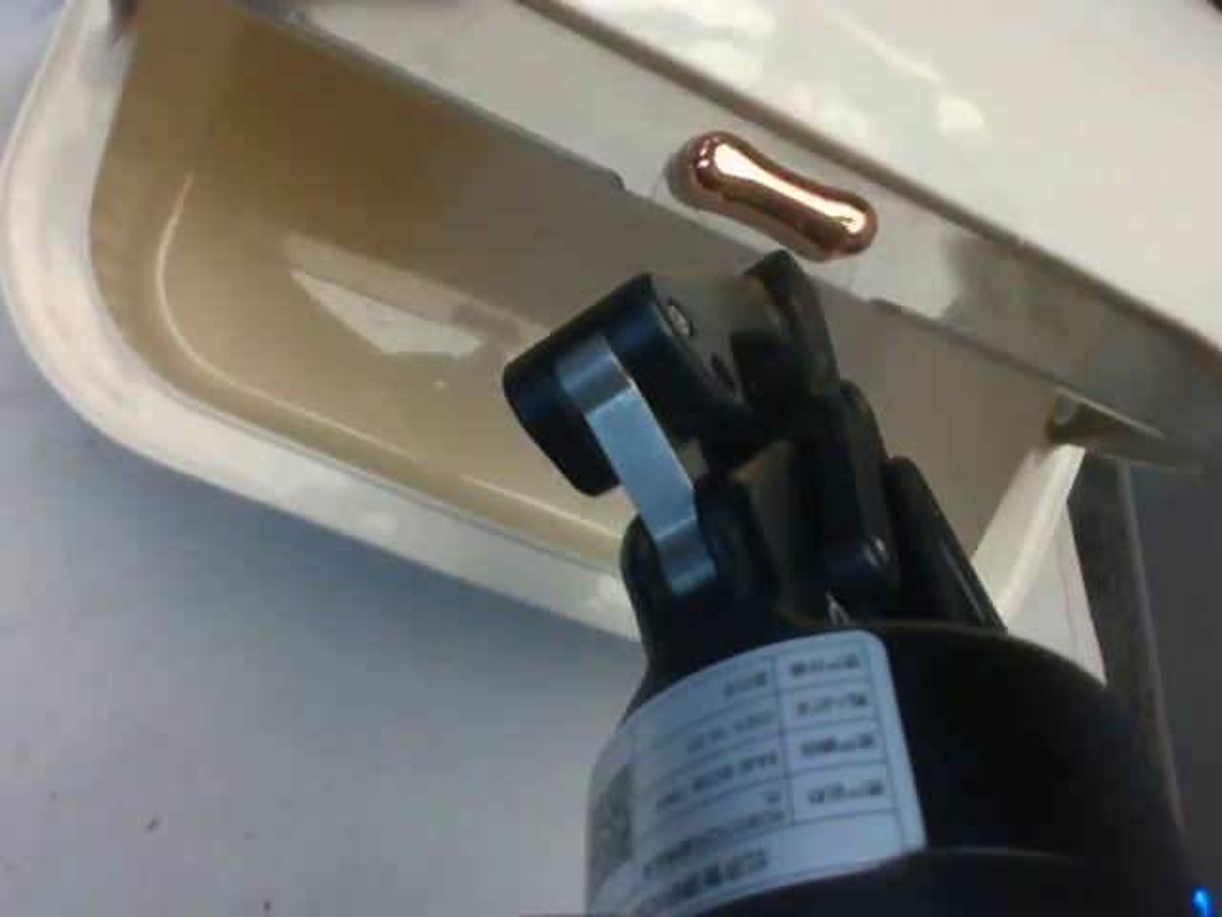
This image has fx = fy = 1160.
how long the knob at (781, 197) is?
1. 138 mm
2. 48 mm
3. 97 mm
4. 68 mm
2
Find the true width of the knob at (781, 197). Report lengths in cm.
1.5 cm
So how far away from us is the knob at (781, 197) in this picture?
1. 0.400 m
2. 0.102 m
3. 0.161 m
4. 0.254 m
4
